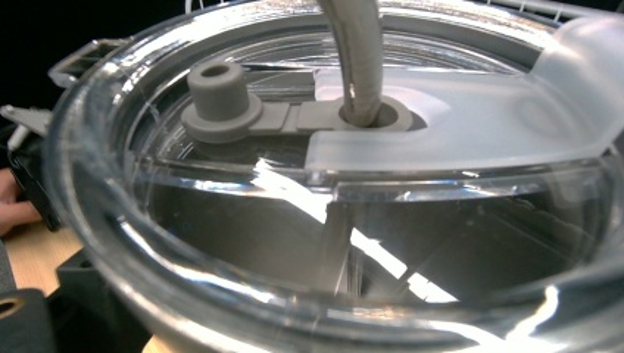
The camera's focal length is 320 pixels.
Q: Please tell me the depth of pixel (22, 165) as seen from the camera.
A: It's about 32.5 centimetres away.
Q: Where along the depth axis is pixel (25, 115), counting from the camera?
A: 30.9 centimetres.
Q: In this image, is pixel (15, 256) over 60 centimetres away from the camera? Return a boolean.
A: false
